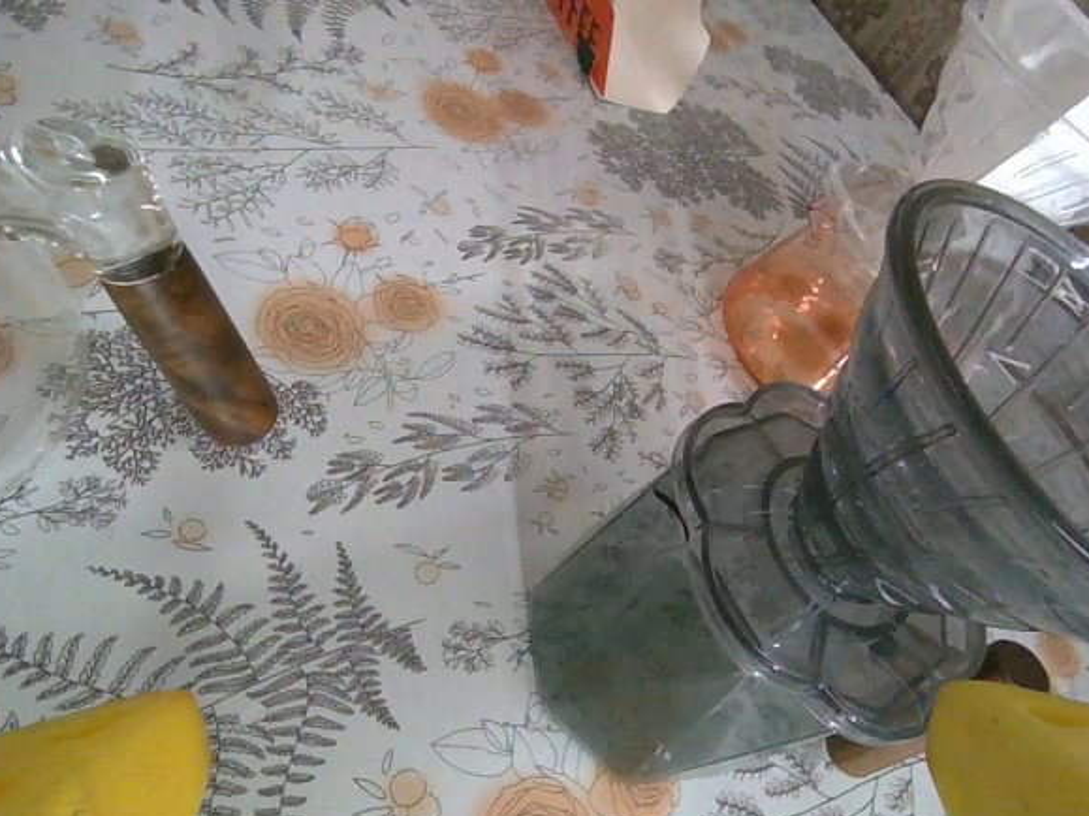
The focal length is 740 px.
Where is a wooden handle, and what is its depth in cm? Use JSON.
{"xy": [190, 348], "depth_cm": 17.6}
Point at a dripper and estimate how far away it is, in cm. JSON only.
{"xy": [971, 433], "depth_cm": 10.7}
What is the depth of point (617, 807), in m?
0.23
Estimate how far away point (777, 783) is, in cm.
26.2
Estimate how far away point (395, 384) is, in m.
0.28
